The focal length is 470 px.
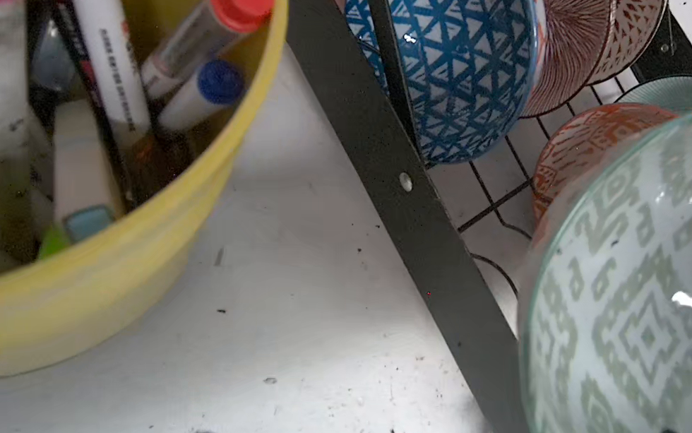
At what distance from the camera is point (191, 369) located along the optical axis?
217mm

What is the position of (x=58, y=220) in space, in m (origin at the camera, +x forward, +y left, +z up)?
(0.096, 0.050, 0.000)

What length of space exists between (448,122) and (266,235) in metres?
0.112

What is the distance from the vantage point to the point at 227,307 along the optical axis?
227mm

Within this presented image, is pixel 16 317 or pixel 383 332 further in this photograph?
pixel 383 332

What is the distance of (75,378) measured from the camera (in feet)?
0.670

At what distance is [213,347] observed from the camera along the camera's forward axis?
0.222 m

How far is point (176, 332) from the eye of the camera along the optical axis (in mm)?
219

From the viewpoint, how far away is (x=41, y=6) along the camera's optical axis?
14.4 cm

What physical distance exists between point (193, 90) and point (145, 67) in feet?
0.110

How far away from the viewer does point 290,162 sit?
256mm

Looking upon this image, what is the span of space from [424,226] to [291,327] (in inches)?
3.06

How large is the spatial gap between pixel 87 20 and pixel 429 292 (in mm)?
162

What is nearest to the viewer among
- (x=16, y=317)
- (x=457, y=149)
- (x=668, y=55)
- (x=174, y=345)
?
(x=16, y=317)

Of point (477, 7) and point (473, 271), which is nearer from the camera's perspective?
point (473, 271)

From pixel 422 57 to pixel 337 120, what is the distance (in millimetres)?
76

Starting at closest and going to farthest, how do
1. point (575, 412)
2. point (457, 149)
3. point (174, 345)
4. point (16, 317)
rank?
point (16, 317), point (575, 412), point (174, 345), point (457, 149)

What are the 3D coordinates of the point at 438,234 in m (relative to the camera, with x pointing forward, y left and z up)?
(0.200, -0.041, -0.007)

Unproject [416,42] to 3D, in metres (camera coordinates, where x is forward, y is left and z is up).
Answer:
(0.272, -0.043, 0.097)

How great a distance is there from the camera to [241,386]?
0.726 ft

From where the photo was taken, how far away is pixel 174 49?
118 mm

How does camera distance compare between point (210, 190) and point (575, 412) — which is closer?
point (210, 190)
